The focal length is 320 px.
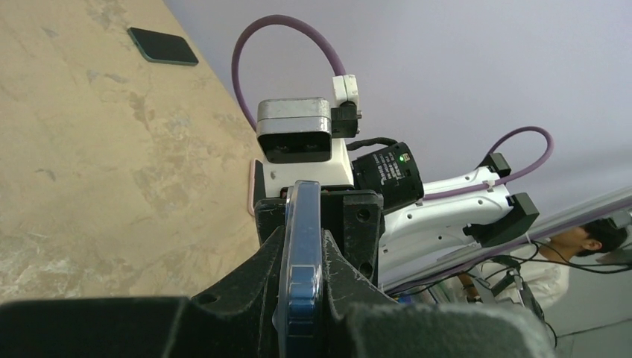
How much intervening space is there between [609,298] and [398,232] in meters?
2.98

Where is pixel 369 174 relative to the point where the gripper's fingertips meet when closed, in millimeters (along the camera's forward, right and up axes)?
(138, 51, 31)

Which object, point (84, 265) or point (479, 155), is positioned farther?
point (479, 155)

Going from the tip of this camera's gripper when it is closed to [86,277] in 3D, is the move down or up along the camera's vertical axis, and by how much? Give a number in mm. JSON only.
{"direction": "down", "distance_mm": 80}

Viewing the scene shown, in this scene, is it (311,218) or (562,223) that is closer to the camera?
(311,218)

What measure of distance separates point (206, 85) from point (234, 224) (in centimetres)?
34.0

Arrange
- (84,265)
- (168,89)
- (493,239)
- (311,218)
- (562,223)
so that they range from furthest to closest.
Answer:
1. (562,223)
2. (168,89)
3. (493,239)
4. (84,265)
5. (311,218)

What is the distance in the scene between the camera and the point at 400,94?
0.72 meters

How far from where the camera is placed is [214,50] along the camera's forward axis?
77.4cm

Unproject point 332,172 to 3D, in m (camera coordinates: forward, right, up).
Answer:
(0.220, 0.007, 0.006)

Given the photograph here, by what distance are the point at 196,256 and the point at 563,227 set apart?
0.78 m

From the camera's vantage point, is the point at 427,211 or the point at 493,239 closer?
the point at 427,211

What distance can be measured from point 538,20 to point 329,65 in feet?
1.39

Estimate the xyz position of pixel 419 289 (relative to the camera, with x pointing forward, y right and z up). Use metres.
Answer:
(0.876, 0.270, -0.294)

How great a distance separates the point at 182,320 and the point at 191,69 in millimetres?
758

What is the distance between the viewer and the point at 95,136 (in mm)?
433

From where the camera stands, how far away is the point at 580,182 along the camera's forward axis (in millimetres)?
706

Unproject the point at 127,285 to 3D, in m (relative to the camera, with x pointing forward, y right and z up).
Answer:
(0.375, -0.229, -0.122)

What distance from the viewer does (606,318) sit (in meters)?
2.43

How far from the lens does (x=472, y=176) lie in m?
0.40

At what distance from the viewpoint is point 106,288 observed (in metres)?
0.36

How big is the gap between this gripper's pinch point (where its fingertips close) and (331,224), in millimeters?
58

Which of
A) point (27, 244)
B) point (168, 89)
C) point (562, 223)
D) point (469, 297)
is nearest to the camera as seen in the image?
point (27, 244)

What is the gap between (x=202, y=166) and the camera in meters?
0.58

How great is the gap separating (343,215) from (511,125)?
2.167ft

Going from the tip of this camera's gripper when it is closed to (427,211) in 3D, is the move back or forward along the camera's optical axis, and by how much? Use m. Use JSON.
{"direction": "forward", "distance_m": 0.224}

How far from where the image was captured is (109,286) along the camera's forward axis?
0.36m
